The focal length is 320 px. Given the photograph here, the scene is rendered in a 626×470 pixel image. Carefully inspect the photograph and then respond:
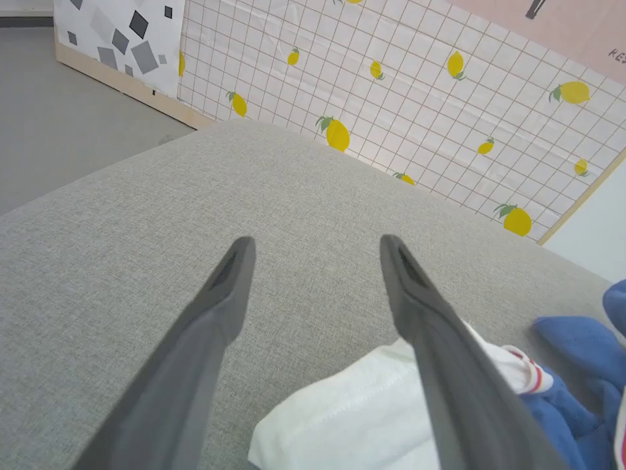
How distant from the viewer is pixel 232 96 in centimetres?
97.7

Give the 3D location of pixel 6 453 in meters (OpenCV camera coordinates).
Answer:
(-0.133, 0.096, 0.129)

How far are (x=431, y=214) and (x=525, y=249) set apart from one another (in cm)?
13.8

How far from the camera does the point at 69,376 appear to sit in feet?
0.51

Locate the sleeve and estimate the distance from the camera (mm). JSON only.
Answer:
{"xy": [345, 411], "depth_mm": 143}

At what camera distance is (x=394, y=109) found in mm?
861

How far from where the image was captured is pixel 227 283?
87mm

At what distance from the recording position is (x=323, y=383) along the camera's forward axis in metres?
0.15

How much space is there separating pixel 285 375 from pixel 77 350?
112 mm

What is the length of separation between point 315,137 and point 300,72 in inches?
7.41

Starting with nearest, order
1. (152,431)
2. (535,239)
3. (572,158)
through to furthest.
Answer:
(152,431)
(572,158)
(535,239)

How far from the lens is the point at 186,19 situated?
2.916 ft

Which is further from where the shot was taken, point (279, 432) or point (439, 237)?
point (439, 237)

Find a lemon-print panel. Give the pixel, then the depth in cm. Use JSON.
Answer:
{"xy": [411, 98], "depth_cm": 83.5}

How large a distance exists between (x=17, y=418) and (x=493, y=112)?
97.2 cm

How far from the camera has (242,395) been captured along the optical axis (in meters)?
0.17

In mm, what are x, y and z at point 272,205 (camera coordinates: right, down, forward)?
(-38, -28, 298)

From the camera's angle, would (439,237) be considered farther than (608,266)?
No

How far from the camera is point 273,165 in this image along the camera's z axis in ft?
1.18
